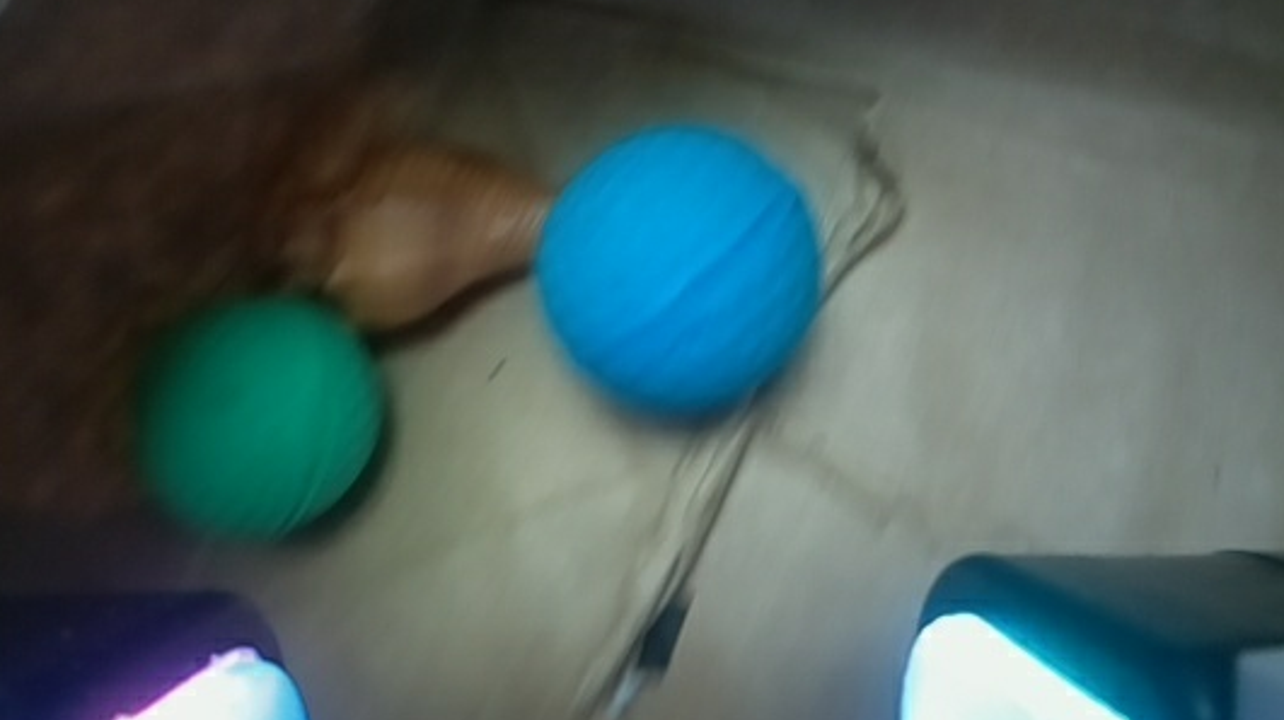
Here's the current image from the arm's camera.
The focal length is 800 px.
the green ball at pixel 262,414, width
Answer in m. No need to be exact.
I'd put it at 0.04 m.
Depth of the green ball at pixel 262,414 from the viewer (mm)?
Depth: 124 mm.
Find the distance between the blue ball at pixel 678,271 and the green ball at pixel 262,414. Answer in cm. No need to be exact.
roughly 7 cm
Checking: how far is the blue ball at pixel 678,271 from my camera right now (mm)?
Approximately 103 mm.
